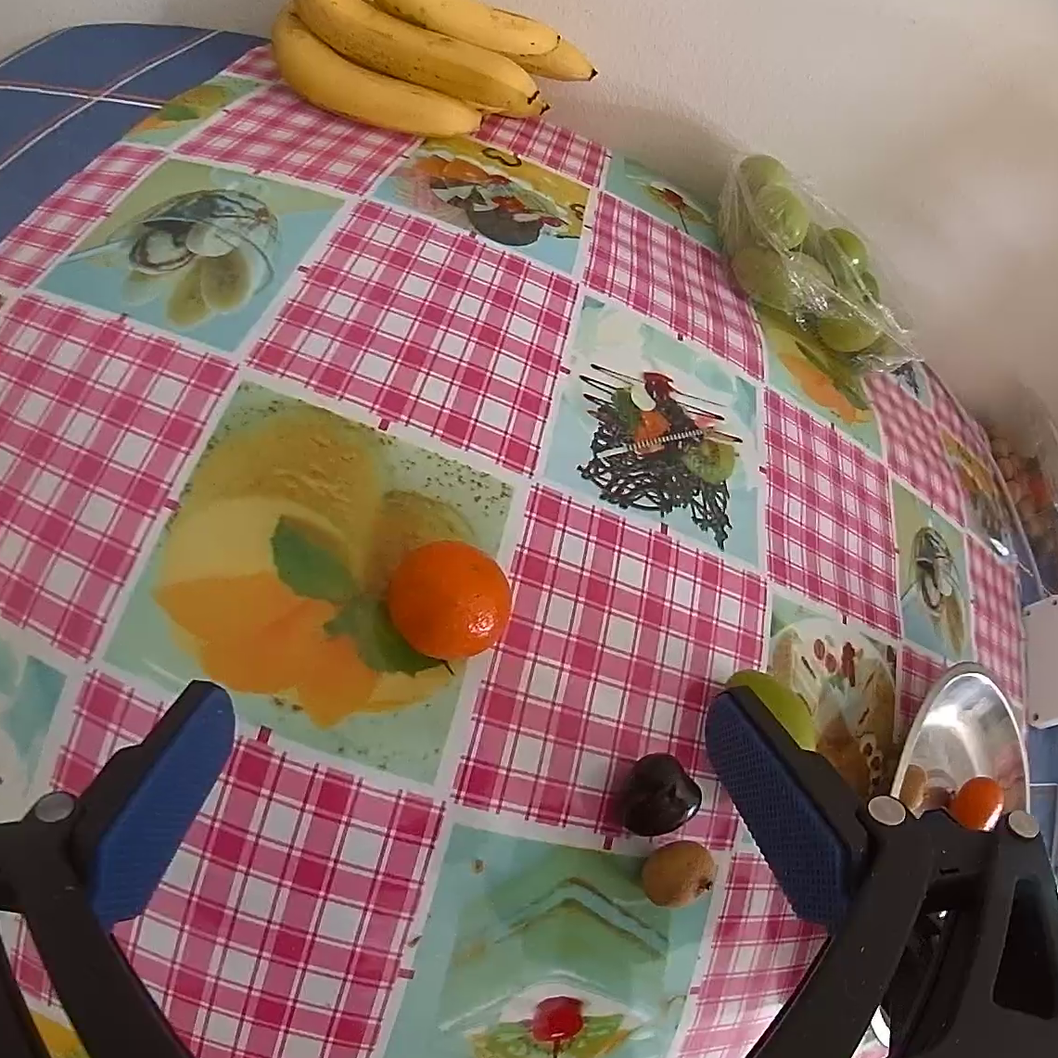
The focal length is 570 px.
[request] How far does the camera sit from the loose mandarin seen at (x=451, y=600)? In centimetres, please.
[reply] The camera is 16.0 cm from the loose mandarin seen at (x=451, y=600).
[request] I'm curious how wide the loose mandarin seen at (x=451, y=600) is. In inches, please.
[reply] 1.5 in wide.
